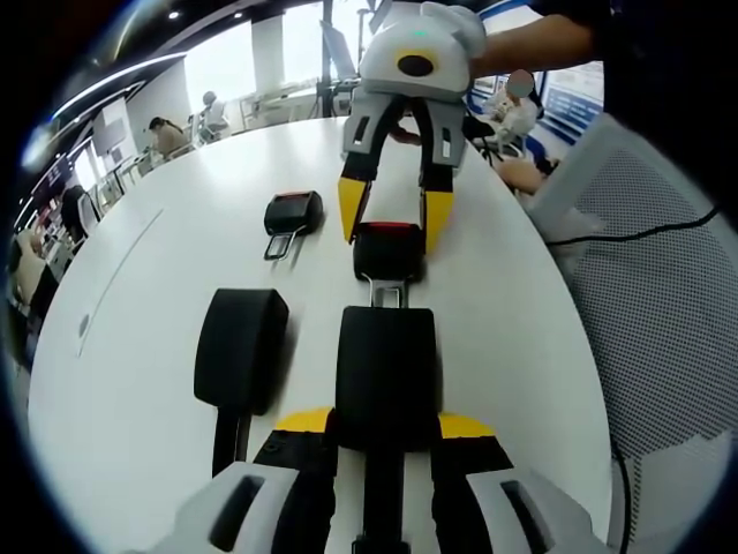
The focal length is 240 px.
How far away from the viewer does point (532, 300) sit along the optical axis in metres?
0.170

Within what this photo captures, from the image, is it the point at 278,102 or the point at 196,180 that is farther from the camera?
the point at 278,102

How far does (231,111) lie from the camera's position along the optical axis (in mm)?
2162

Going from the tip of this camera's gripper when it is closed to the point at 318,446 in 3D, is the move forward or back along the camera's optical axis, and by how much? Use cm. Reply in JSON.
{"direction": "back", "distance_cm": 4.2}

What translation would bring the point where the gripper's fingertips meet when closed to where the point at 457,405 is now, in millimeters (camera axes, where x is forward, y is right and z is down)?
(9, 42, 4)

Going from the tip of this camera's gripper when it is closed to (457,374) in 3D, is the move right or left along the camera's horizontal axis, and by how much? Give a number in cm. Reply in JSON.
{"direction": "right", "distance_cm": 4.4}

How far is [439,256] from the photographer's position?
7.66 inches

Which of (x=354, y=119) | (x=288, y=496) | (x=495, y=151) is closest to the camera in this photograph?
(x=288, y=496)

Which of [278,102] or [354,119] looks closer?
[354,119]

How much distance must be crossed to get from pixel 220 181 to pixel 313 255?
27.2cm

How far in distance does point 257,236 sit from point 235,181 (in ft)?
0.563

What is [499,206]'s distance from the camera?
24.9 centimetres

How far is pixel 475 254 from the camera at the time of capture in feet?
0.650

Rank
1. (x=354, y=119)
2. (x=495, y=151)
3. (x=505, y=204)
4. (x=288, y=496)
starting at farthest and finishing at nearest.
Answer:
(x=495, y=151), (x=505, y=204), (x=354, y=119), (x=288, y=496)

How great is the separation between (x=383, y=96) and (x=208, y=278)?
0.217 meters

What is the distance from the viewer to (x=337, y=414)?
102 mm

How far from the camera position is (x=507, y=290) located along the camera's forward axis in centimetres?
17.6

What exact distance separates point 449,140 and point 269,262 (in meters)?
0.178

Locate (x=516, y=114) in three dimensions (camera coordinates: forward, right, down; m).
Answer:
(0.984, 0.823, -1.081)

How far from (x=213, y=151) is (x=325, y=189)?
0.460 meters

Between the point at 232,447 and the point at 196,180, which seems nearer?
the point at 232,447

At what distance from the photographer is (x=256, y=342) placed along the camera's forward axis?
118mm

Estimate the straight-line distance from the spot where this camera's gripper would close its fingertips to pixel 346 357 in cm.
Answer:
3.5

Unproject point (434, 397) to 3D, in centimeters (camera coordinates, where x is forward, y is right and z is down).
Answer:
(10.4, 2.6, 4.7)

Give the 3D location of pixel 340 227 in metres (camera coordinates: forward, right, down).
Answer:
(0.215, -0.034, -0.062)

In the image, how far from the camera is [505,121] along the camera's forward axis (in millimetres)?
1061

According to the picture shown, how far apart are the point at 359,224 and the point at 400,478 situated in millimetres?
170
